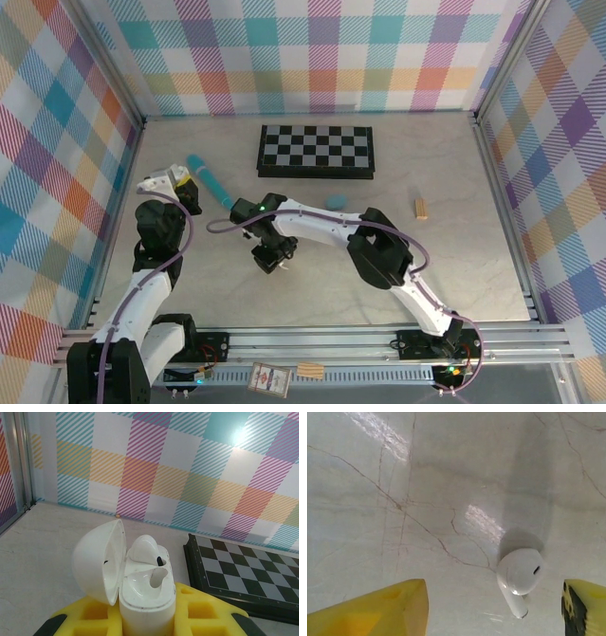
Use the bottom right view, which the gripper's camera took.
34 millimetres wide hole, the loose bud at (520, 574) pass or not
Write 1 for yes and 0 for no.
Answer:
1
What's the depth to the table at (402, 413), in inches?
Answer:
I'd say 3.5 inches.
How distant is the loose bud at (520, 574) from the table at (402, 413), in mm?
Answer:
70 millimetres
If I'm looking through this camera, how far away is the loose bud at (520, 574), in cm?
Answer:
Maybe 11.2 centimetres.
